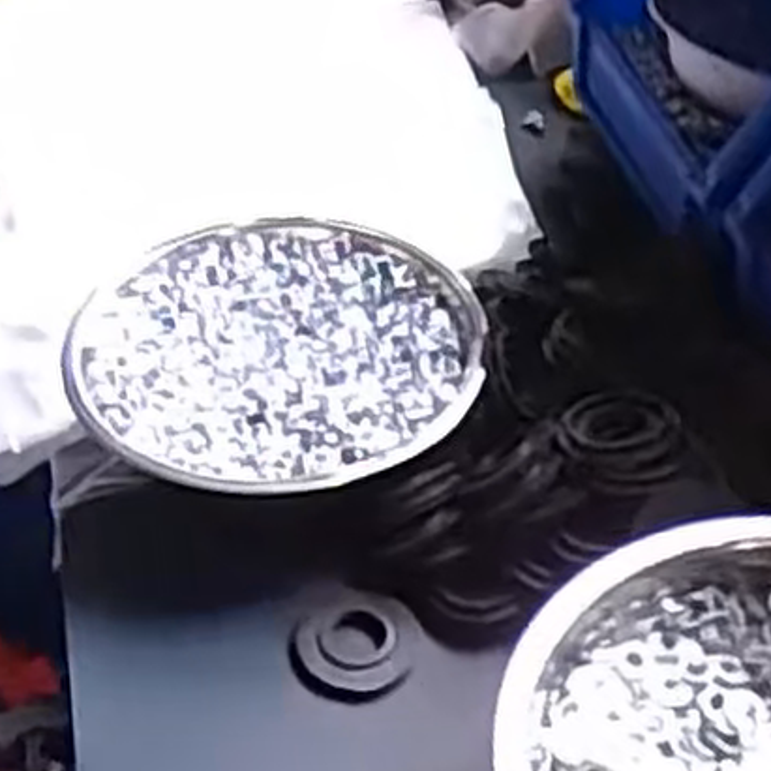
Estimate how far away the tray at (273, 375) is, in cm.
56.6
